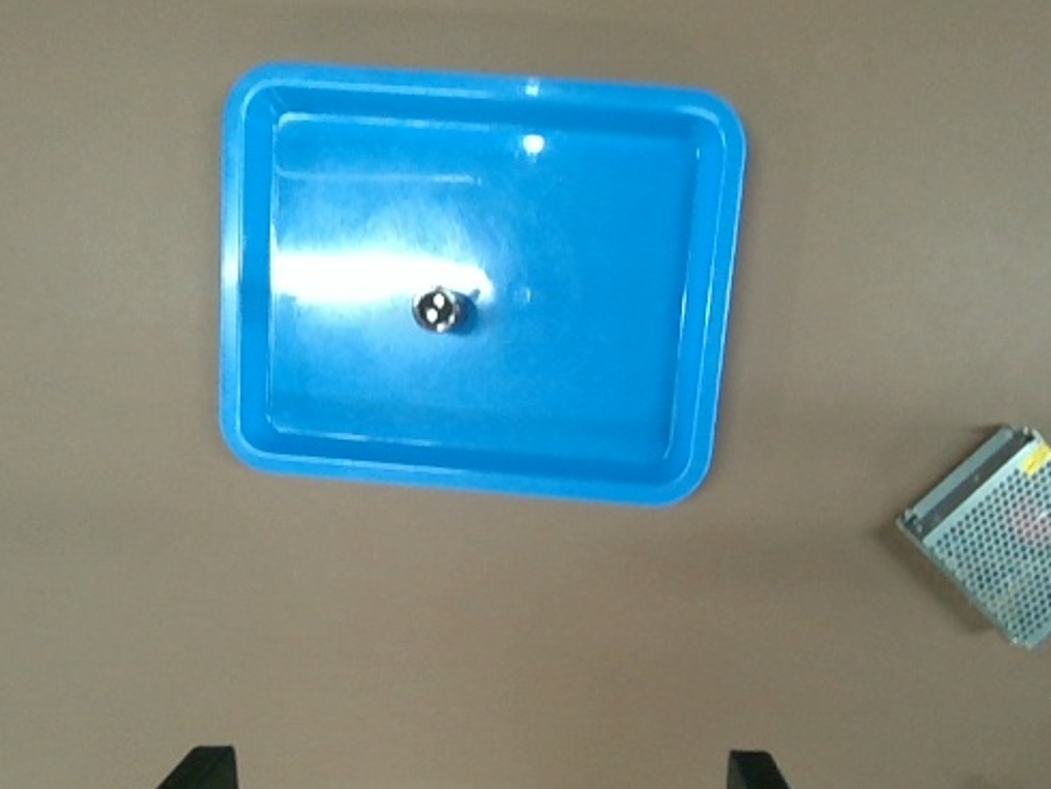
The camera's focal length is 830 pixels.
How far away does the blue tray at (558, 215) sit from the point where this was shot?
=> 55.7 cm.
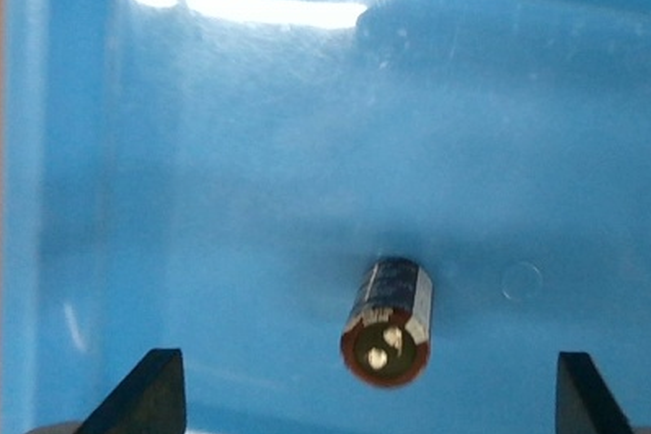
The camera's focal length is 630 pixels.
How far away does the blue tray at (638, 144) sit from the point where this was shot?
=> 23.8 cm.
